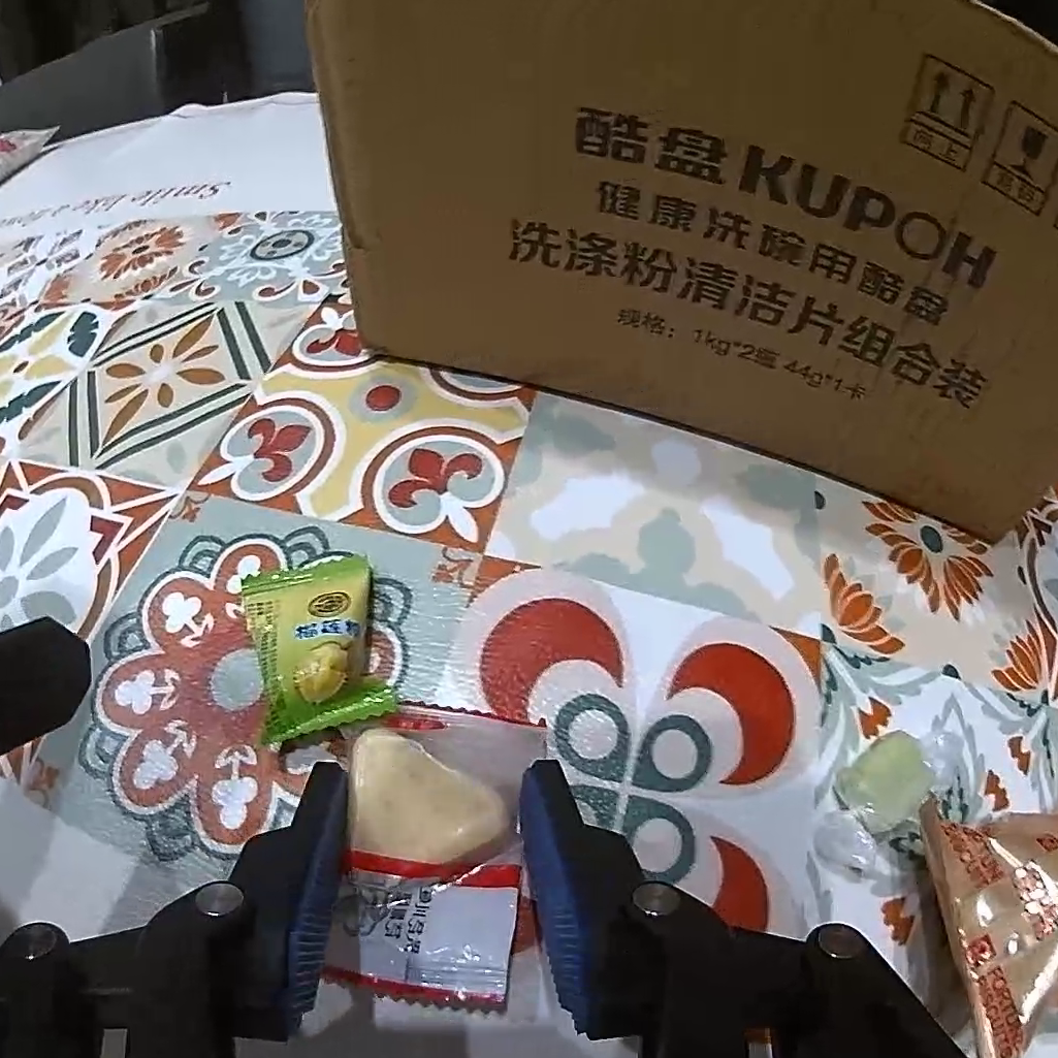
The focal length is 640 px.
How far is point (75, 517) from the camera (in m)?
0.177
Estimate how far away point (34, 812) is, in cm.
13.0
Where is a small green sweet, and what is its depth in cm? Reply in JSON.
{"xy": [880, 789], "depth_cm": 11.2}
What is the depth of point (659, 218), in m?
0.123
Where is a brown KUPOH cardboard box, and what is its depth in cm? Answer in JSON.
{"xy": [737, 179], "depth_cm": 10.5}
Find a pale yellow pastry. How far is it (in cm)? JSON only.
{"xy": [416, 807], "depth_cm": 11.6}
